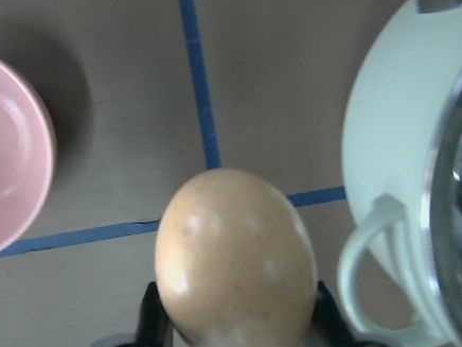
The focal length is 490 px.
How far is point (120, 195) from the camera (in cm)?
34.1
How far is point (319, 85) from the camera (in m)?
0.327
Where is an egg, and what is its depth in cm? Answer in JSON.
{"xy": [235, 276], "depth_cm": 12.8}
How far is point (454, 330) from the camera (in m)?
0.222
